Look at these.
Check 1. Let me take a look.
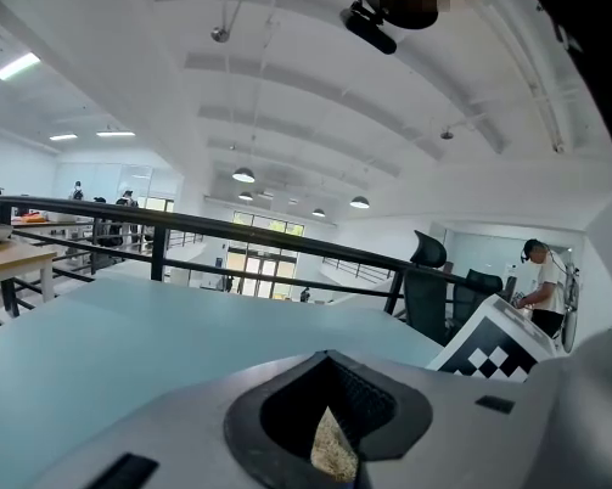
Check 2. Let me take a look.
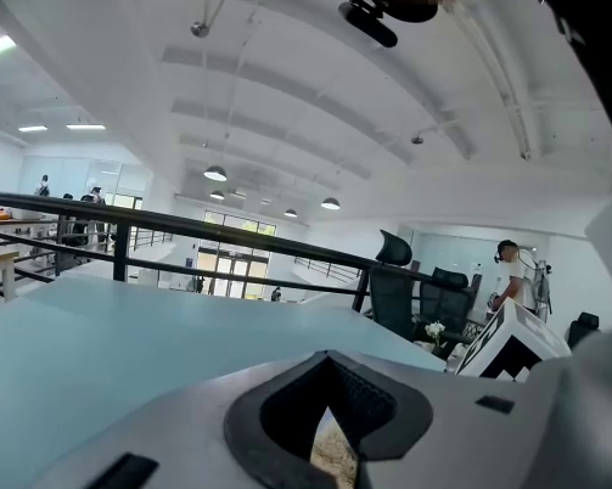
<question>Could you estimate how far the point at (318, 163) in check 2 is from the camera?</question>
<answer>Looking through the camera, the point at (318, 163) in check 2 is about 541 centimeters away.</answer>
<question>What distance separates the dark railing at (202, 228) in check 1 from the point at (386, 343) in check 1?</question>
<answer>A straight line from the dark railing at (202, 228) in check 1 to the point at (386, 343) in check 1 would be 86 centimeters long.</answer>
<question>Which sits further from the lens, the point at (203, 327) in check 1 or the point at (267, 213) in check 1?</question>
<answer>Of the two, the point at (267, 213) in check 1 and the point at (203, 327) in check 1, the farther is the point at (267, 213) in check 1.</answer>
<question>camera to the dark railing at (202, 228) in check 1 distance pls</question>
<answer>The camera's distance to the dark railing at (202, 228) in check 1 comes out to 75 centimeters.</answer>
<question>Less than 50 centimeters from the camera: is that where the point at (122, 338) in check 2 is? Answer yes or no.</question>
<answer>yes</answer>
